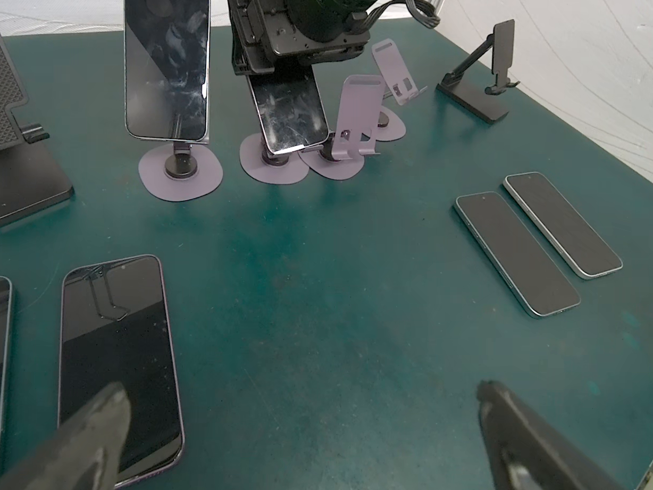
Prompt: If you stood in front of the camera looking at it, would the round-based purple stand @ (168, 189) be on your left?
Response: No

Prompt: Going by the picture, should the round-based purple stand @ (168, 189) be shifted right or left to make it more off-centre?
Response: Left

